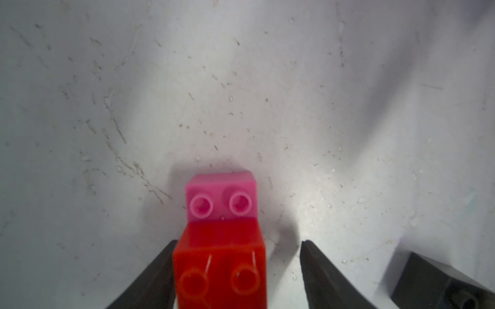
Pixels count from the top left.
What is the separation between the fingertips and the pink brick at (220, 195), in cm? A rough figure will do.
4 cm
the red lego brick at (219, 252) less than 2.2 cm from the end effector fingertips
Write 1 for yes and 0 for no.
0
